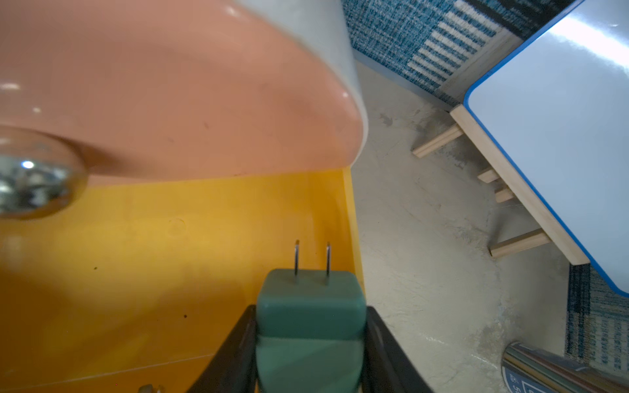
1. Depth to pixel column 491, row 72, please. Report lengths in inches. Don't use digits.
ten inches
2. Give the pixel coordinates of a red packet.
can't see any red packet
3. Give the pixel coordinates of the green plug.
column 308, row 295
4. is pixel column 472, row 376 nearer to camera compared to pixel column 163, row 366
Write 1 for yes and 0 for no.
0
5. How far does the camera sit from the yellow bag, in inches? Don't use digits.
yellow bag not visible
